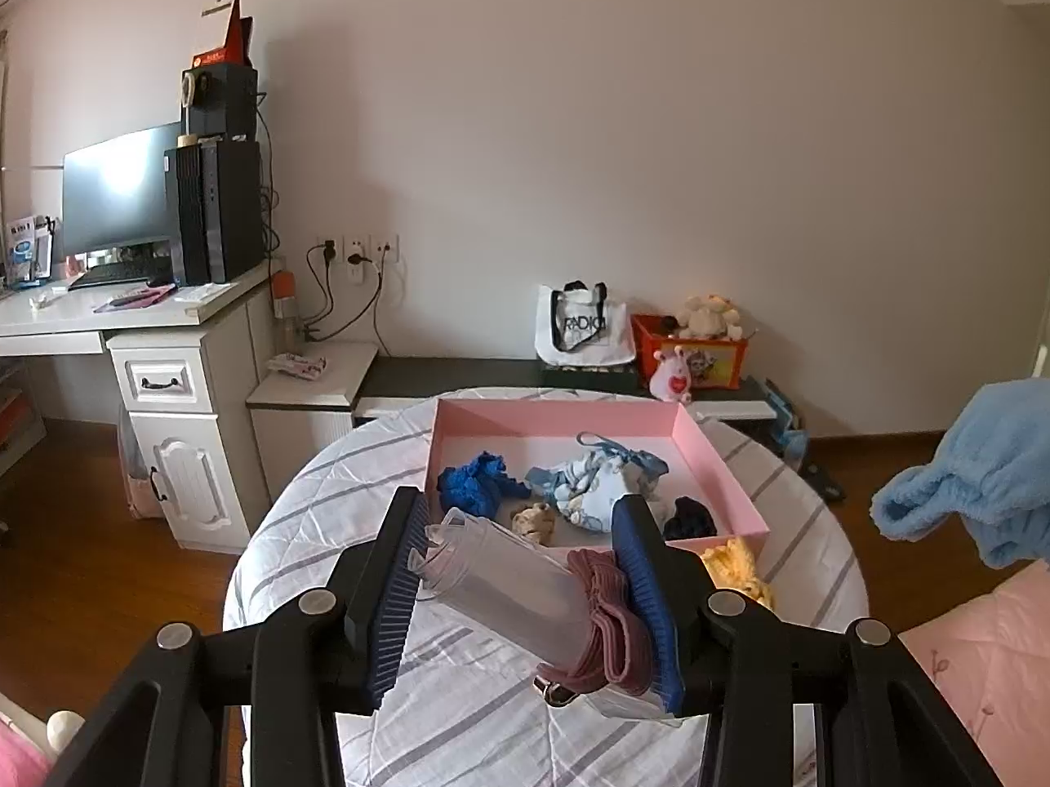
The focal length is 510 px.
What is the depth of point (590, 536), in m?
0.465
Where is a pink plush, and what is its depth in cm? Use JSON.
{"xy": [672, 382], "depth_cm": 147.5}
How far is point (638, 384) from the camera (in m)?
1.555
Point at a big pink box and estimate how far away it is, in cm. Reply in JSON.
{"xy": [522, 430], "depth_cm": 63.5}
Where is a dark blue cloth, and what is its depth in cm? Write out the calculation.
Location: (473, 489)
Edge pixels: (466, 464), (495, 514)
Apparent size = sqrt((495 - 466)^2 + (514 - 464)^2) = 58 px
Actual size: about 5.5 cm
Distance = focal length * actual size / apparent size = 510 * 5.5 / 58 = 48.4 cm
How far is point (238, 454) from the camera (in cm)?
126.0
